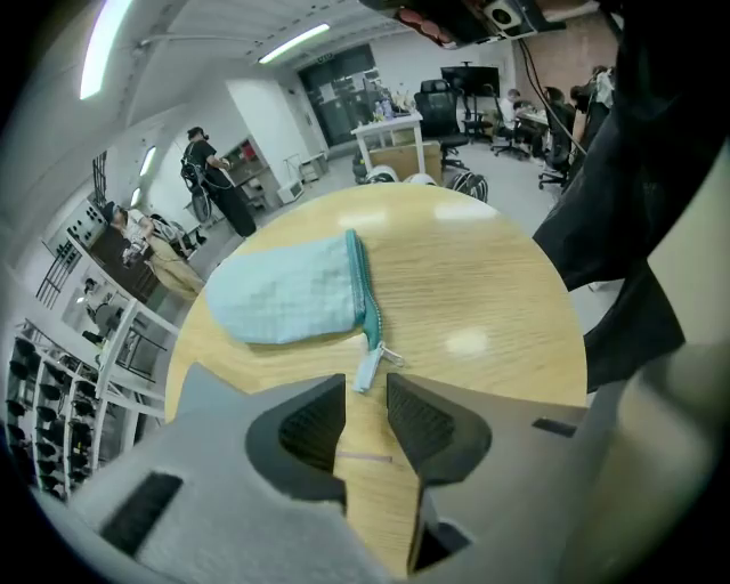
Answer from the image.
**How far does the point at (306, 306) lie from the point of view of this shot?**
171 mm.

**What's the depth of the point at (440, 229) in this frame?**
203 mm.

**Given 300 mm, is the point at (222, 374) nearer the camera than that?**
Yes.

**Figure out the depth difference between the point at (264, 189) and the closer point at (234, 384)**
2427 mm.

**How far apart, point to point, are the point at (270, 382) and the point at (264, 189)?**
3511 mm.

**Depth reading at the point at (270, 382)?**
139 mm.

